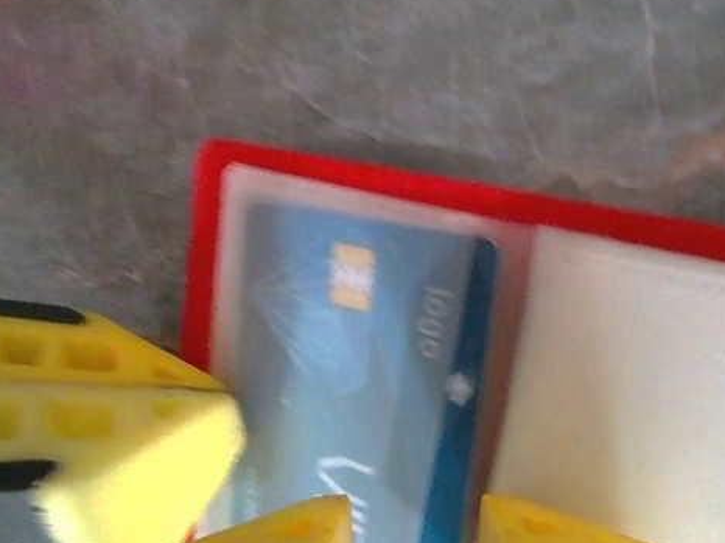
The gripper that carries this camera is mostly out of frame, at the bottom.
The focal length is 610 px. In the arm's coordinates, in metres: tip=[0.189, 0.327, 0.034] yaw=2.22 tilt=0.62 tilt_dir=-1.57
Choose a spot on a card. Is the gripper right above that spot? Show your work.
Card: at (366, 315)
Going straight down, the gripper lands at: (439, 506)
Gap right in the picture ~ -0.014 m
Gap up in the picture ~ 0.031 m
Picture right, in the arm's axes = (cos(yaw), sin(yaw)) = (cos(2.22), sin(2.22)) = (-0.605, 0.797)
Picture up, in the arm's axes = (-sin(yaw), cos(yaw)) = (-0.797, -0.605)
Move = gap right * picture right + gap up * picture up = -0.014 * (-0.605, 0.797) + 0.031 * (-0.797, -0.605) = (-0.016, -0.030) m
New position = tip + move = (0.189, 0.327) + (-0.016, -0.030) = (0.173, 0.297) m
Length of the move = sqrt((-0.016)**2 + (-0.030)**2) = 0.034 m
Lined up (within 0.02 m)? 0.034 >= 0.02, so no
